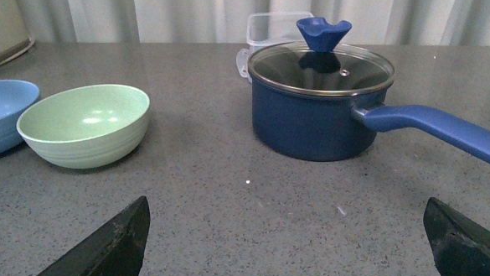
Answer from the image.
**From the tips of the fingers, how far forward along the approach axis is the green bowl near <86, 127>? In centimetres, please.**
About 29.0 centimetres.

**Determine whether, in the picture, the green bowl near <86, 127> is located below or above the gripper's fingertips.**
The green bowl near <86, 127> appears above the gripper's fingertips in the picture.

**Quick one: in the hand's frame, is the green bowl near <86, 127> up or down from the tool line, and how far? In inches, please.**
Move 5.4 inches down.

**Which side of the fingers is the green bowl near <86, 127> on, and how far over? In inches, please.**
Close to 8.7 inches to the left.

